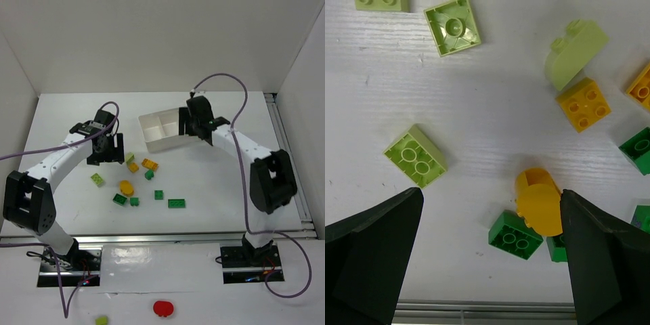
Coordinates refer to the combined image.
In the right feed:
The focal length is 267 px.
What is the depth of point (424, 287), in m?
0.329
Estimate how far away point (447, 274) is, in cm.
32.0
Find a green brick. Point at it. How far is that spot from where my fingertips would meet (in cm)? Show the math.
Where the fingertips would meet: at (487, 194), depth ≈ 14.9 cm
Green brick: at (516, 234), depth ≈ 27.2 cm
Forward = object depth - fingertip depth = 27.2 - 14.9 = 12.3 cm
Right of the fingertips ≈ 2.5 cm
Down from the fingertips ≈ 5.4 cm
Distance = √(forward² + right² + down²) = √(12.3² + 2.5² + 5.4²) = 13.7 cm
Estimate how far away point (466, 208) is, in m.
0.278
